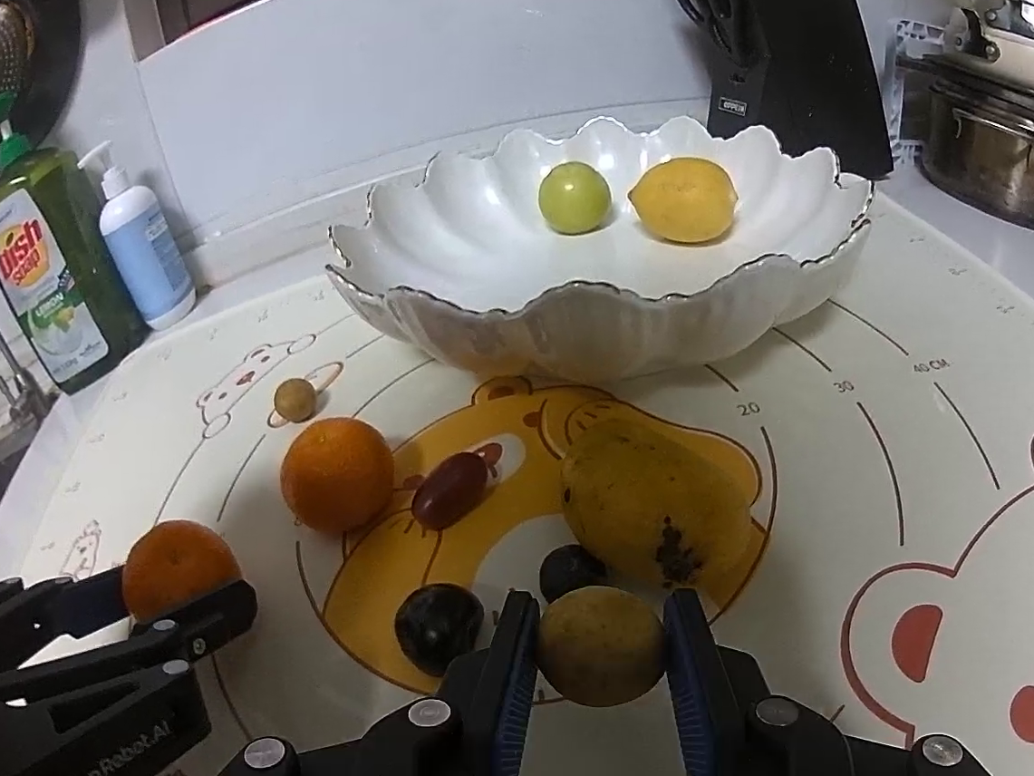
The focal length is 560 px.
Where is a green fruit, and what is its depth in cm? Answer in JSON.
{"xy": [572, 198], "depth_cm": 33.1}
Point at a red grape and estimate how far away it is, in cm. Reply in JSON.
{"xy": [450, 485], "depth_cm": 19.8}
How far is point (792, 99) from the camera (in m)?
0.367
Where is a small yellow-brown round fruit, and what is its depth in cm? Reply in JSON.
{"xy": [600, 648], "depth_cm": 10.2}
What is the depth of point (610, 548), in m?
0.159
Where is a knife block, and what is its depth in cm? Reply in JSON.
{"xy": [801, 52], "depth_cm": 33.7}
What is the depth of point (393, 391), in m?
0.268
